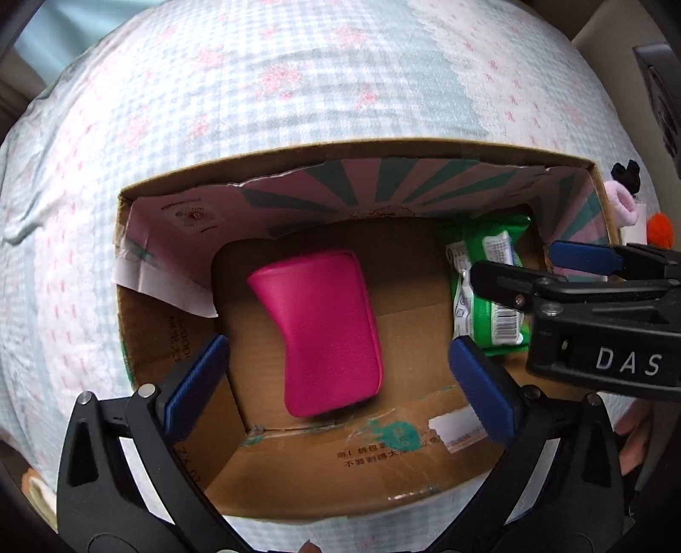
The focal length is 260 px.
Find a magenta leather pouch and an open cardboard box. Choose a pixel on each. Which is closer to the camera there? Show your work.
Magenta leather pouch: at (317, 328), depth: about 14.2 cm
Open cardboard box: at (341, 158), depth: about 10.9 cm
Comparison: 10.9 < 14.2
Answer: open cardboard box
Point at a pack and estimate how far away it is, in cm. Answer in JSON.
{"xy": [482, 326], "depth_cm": 16.7}
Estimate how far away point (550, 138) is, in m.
0.23
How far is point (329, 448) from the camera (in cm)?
13.4
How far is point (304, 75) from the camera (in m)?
0.21
